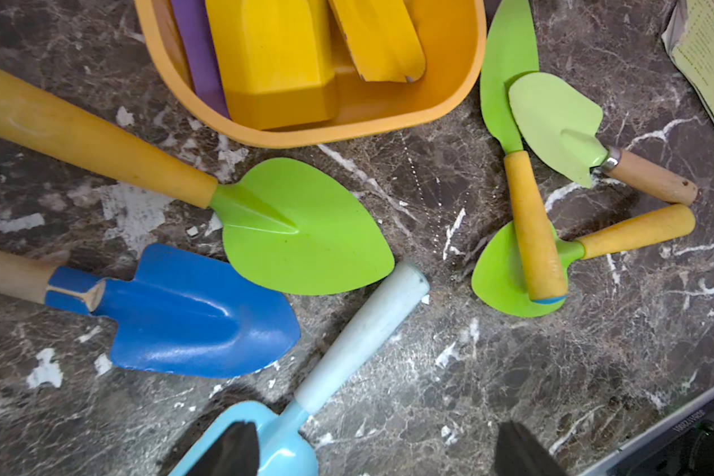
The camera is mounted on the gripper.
To slip past the blue shovel at x=199, y=311 without contact, should the gripper travel along the left or right part of the frame?
(1) right
(2) left
-> 1
Which direction, right or left, should a viewer glance to move from the green shovel at x=310, y=225 over to the blue shovel at x=199, y=311 in this picture?
(1) left
(2) right
-> 1
To close up the packing gap between the gripper and the green shovel at x=310, y=225, which direction should the green shovel at x=310, y=225 be pushed, as seen from the camera, left or right?
(1) left
(2) right
-> 2
